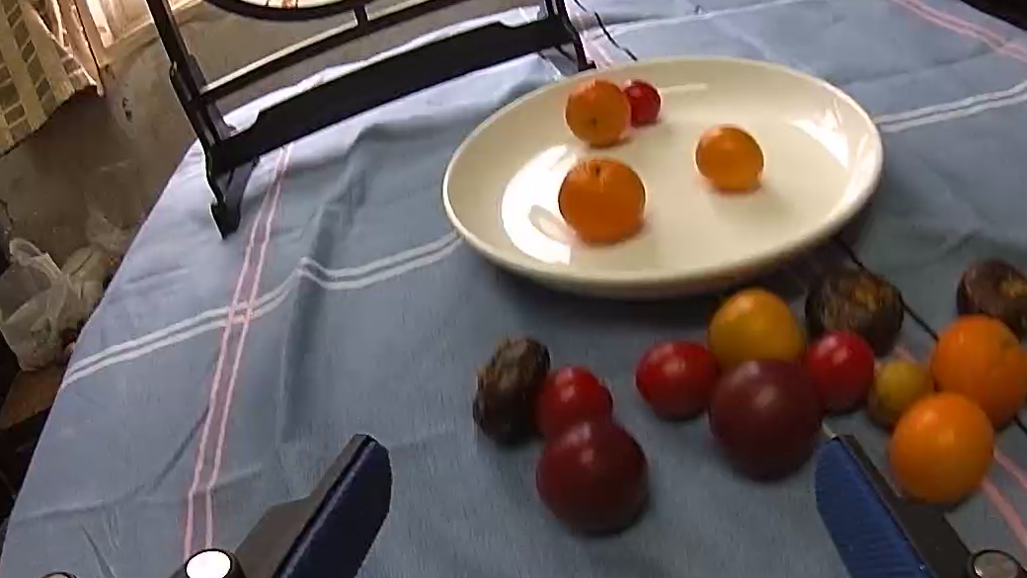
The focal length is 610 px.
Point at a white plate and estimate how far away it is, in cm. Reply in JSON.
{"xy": [700, 237], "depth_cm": 31.0}
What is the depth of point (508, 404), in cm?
22.3
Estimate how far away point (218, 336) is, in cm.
32.5
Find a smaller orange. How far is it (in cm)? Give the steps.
Position in the image: (596, 108)
Endpoints: (565, 113), (630, 113)
Size in pixels = 630 - 565 = 65 px
Real size ~ 4.2 cm
Depth = focal length * real size / size in pixels = 610 * 4.2 / 65 = 39.4 cm
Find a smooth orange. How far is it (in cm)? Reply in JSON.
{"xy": [981, 363], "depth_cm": 18.7}
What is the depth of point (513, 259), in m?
0.27
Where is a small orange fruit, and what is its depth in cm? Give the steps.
Position in the image: (601, 193)
Endpoints: (558, 200), (645, 200)
Size in pixels = 645 - 558 = 87 px
Real size ~ 4.4 cm
Depth = focal length * real size / size in pixels = 610 * 4.4 / 87 = 30.9 cm
